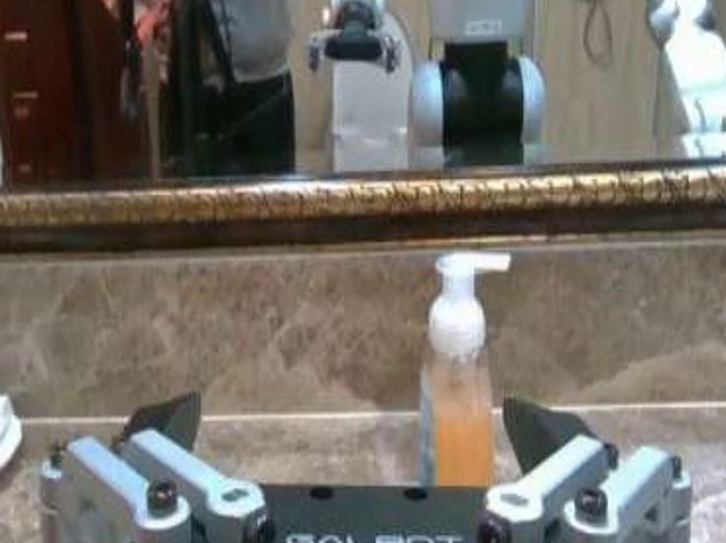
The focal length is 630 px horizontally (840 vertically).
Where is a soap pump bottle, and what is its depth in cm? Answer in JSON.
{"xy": [459, 449], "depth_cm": 38.6}
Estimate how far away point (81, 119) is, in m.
1.541
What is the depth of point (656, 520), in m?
0.129
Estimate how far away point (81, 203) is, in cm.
47.8
